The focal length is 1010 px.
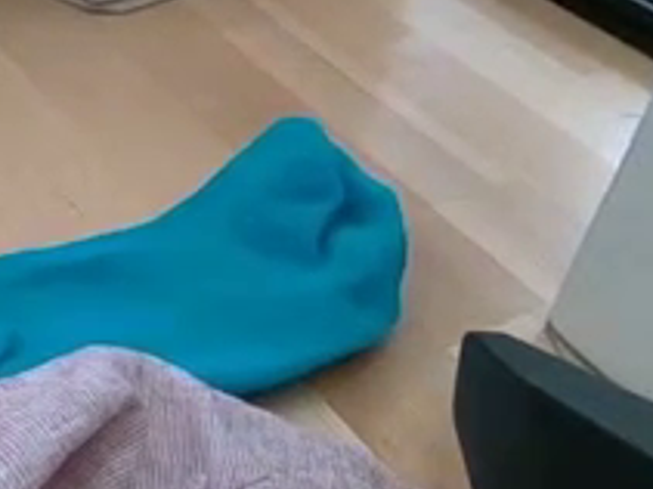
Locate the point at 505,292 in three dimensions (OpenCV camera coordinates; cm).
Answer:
(5.7, 1.5, 35.0)

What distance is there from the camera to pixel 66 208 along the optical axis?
0.323m

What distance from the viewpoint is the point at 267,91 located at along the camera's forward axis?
0.411 meters

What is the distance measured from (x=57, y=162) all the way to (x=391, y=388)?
0.450 ft

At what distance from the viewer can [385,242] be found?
31.1cm

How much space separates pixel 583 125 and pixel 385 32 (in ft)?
0.316

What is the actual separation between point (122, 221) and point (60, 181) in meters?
0.028

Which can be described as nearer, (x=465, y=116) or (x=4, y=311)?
(x=4, y=311)

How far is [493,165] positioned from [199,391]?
0.753 feet

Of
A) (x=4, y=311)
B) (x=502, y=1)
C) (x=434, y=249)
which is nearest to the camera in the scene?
(x=4, y=311)

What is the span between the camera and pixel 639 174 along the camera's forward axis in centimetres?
29.1

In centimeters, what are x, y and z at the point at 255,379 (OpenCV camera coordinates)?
(-2.0, 3.7, 27.6)

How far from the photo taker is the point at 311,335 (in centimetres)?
29.2

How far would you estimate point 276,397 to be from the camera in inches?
11.20

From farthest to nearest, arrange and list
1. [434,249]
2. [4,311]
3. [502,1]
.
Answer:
1. [502,1]
2. [434,249]
3. [4,311]

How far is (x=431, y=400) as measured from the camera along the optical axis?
0.988 feet

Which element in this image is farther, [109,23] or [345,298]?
[109,23]

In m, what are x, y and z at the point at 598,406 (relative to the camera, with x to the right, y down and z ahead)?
(0.022, 0.013, 0.089)

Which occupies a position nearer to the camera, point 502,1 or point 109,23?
point 109,23

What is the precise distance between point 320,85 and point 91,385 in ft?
0.873

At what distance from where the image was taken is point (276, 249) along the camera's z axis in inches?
12.15

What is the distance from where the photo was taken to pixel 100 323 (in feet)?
0.913

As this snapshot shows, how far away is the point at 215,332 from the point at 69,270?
0.046 meters
